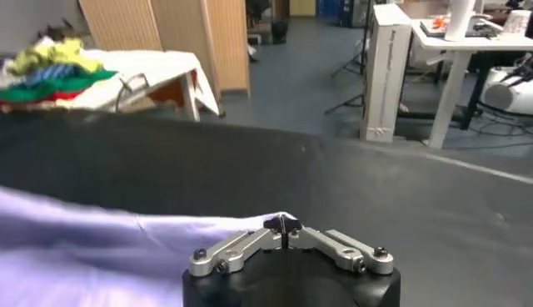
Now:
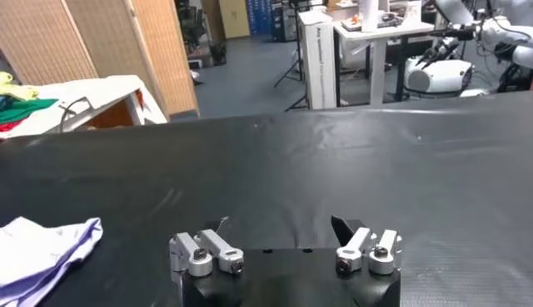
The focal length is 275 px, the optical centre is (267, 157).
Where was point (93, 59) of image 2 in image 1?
[159, 27]
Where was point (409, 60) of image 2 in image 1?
[492, 71]
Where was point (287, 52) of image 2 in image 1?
[351, 41]
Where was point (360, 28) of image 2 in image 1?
[443, 35]
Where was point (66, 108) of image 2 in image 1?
[124, 83]
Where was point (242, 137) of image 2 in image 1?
[288, 161]
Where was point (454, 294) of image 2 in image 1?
out of view
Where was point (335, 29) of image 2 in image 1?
[412, 32]
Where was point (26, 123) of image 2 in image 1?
[87, 94]
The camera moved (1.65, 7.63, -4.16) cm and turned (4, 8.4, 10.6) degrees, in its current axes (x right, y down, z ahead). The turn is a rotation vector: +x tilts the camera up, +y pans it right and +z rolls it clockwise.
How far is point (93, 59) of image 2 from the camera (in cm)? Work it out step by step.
Same point in image 1: (159, 27)
Lens distortion: small
Corrected for the turn = (159, 27) rotated by (-4, -8.4, -10.6) degrees = (91, 67)
Disparity in y = 67 - 59 = 8 px, too small to triangulate
Depth ~ 213.4 cm
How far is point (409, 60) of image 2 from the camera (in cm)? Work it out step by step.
Same point in image 1: (492, 71)
Lens distortion: small
Corrected for the turn = (492, 71) rotated by (-4, -8.4, -10.6) degrees = (413, 67)
Disparity in y = 67 - 60 = 7 px, too small to triangulate
Depth ~ 253.1 cm
